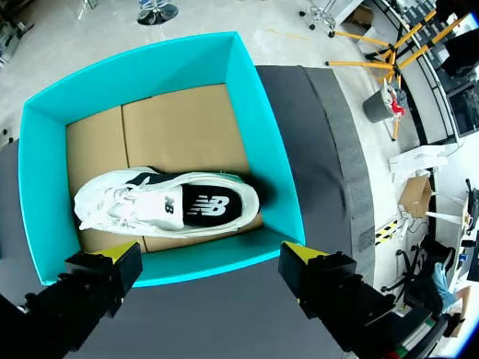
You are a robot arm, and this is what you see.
Question: Using the shoebox at pixel (x=177, y=104) as the baseline, is the shoe at pixel (x=140, y=201) closer to the camera or farther from it?
A) closer B) farther
Answer: A) closer

Question: What displacement of the tongue at pixel (x=158, y=209), in camera-frame left/right, up/down and forward/back, would make it coincide with the shoebox at pixel (x=177, y=104)?
A) 0 mm right, 173 mm down, 113 mm forward B) 0 mm right, 173 mm up, 113 mm forward
Answer: B) 0 mm right, 173 mm up, 113 mm forward

Question: Estimate the width of the tongue at pixel (x=158, y=209): is it above 60 mm?
A) No B) Yes
Answer: A) No

Question: Starting from the shoebox at pixel (x=177, y=104), which way in the image do you go to reach the white logo at pixel (x=210, y=207): up or down?
A) down B) up
Answer: A) down

Question: the spot where the shoe at pixel (x=140, y=201) is: what camera-relative move (left/right, up/down, forward/back) gets the white logo at pixel (x=210, y=207) there?
A) 88 mm left, 14 mm up, 46 mm back B) 88 mm right, 14 mm up, 46 mm back
Answer: A) 88 mm left, 14 mm up, 46 mm back

